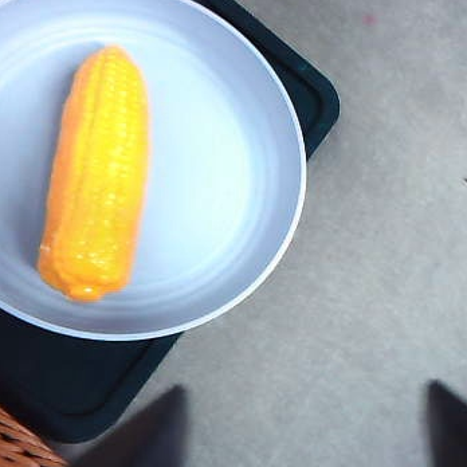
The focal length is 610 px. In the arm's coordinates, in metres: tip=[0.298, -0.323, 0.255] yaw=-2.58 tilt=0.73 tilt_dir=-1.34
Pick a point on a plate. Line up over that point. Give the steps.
Plate: pixel (227, 168)
Going straight down, the gripper lands at: (195, 436)
Gap right in the image ≈ 0.011 m
Gap up in the image ≈ 0.158 m
Image right, in the arm's axes = (cos(yaw), sin(yaw)) = (cos(-2.58), sin(-2.58)) = (-0.846, -0.533)
Image up, in the arm's axes = (-sin(yaw), cos(yaw)) = (0.533, -0.846)
Move = gap right · image right + gap up · image up = 0.011 · (-0.846, -0.533) + 0.158 · (0.533, -0.846) = (0.075, -0.140) m
Goal = tip + move = (0.298, -0.323) + (0.075, -0.140) = (0.373, -0.463) m
Length of the move = √(0.075² + (-0.140)²) = 0.159 m
Already lined up (within 0.02 m)? 0.159 ≥ 0.02, so no
